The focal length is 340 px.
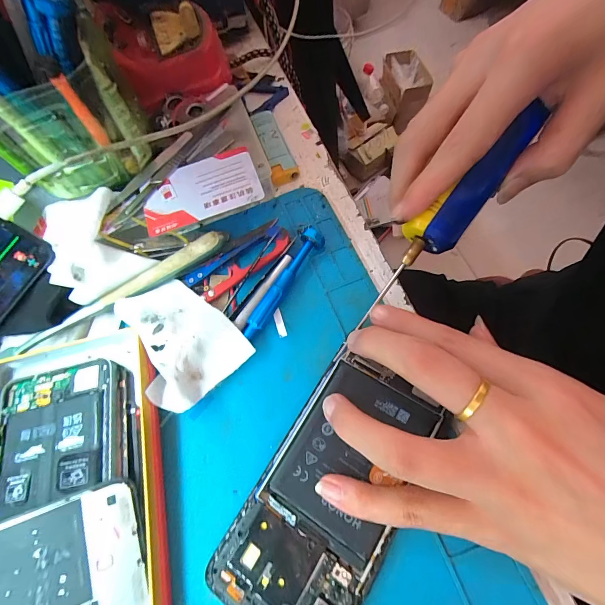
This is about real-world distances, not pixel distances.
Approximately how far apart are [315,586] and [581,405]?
143mm

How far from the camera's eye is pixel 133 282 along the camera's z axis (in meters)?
0.233

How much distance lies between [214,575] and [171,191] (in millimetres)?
234

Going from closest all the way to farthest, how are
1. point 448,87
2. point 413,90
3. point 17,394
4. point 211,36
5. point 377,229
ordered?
1. point 448,87
2. point 17,394
3. point 211,36
4. point 377,229
5. point 413,90

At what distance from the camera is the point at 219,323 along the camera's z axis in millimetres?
217

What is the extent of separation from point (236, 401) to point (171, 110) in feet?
0.766

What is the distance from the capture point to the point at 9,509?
180 millimetres

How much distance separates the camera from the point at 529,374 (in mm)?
152

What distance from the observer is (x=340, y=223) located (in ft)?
0.824

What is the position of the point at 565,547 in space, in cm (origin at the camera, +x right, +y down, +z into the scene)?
(9.8, 9.2, 12.7)

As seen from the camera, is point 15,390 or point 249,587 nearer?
point 249,587

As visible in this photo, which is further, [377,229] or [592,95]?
[377,229]

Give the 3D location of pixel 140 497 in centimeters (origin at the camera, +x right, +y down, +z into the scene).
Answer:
(-8.6, 10.4, 17.9)

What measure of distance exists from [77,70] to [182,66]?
95 millimetres

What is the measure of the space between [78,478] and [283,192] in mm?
230

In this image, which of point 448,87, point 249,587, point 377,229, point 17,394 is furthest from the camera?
point 377,229

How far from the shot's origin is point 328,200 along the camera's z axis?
266mm

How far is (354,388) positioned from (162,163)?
21.1 cm

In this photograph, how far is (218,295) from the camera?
23.3 centimetres

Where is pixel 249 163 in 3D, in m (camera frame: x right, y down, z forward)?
(-0.039, -0.100, 0.248)

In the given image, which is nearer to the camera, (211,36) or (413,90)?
(211,36)

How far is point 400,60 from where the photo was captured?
1.345 m

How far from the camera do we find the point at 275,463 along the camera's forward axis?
184 mm
